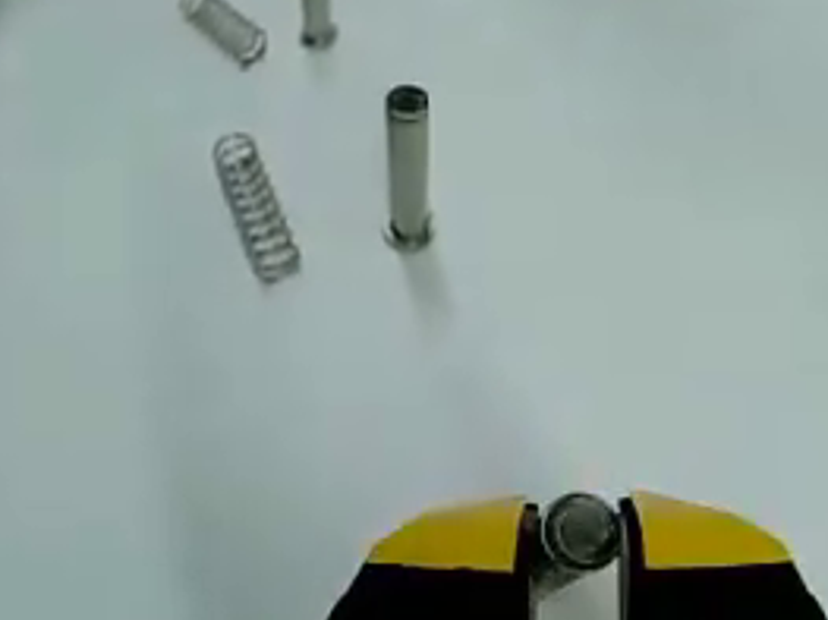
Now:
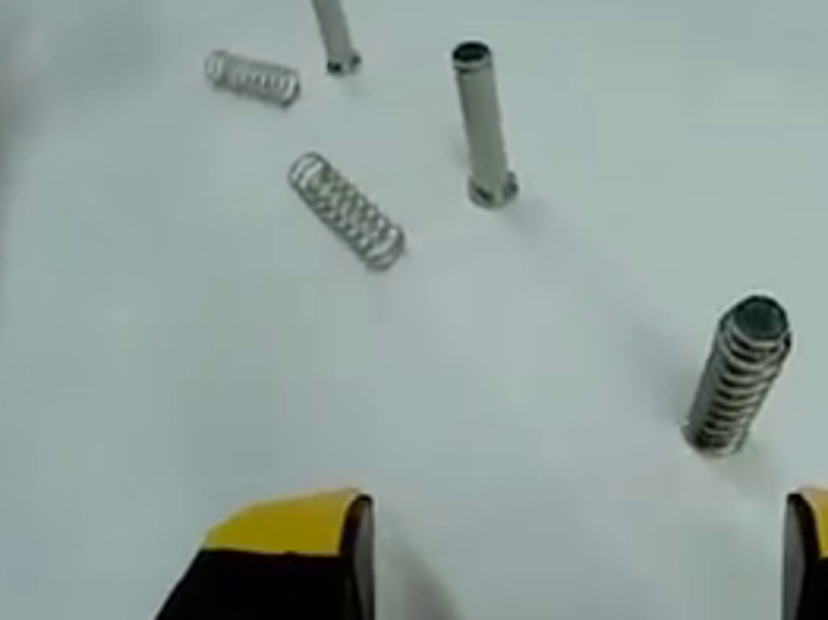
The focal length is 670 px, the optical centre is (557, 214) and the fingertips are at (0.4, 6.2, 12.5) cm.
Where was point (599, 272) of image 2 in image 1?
[480, 357]
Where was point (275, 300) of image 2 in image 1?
[160, 279]
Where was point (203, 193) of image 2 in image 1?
[134, 137]
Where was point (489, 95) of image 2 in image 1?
[420, 144]
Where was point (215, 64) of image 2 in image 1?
out of view
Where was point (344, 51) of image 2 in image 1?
[322, 25]
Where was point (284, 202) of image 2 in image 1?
[205, 175]
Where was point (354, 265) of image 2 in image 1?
[244, 266]
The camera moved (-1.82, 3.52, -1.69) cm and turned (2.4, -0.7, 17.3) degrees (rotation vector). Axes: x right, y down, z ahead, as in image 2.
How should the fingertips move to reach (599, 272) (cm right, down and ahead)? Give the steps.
Match in image 1: (480, 357)
Lens distortion: small
With the camera's turn undone = (480, 357) rotated by (-2.4, 0.7, -17.3) degrees = (538, 401)
Shift in y = 401 - 272 = 129 px
Pixels from centre = 401 - 214 = 187 px
Depth = (focal length × move down - pixels from centre × move ahead) / shift = (670 × 3.52 - 187 × (-1.69)) / 129 = (2358.4 - (-316.03)) / 129 = 2674.43 / 129 = 20.7 cm
Right of the camera = (x - centre x) × depth / focal length = (599 - 557) × 20.7 / 670 = 1.3 cm
Down from the camera = (y - centre y) × depth / focal length = (272 - 214) × 20.7 / 670 = 1.8 cm
Offset = (right, down, depth) - fingertips = (1.3, 1.8, 20.7) - (0.4, 6.2, 12.5) = (0.9, -4.4, 8.2) cm
Between the fingers? no
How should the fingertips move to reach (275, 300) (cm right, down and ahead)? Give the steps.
Match in image 1: (160, 279)
Lens distortion: too large to triangulate
Depth by eye ≈ 20.0 cm
Right of the camera ≈ -9.1 cm
Down from the camera ≈ 2.8 cm
Offset = (right, down, depth) - fingertips = (-9.1, 2.8, 20.0) - (0.4, 6.2, 12.5) = (-9.5, -3.4, 7.5) cm
Between the fingers? no
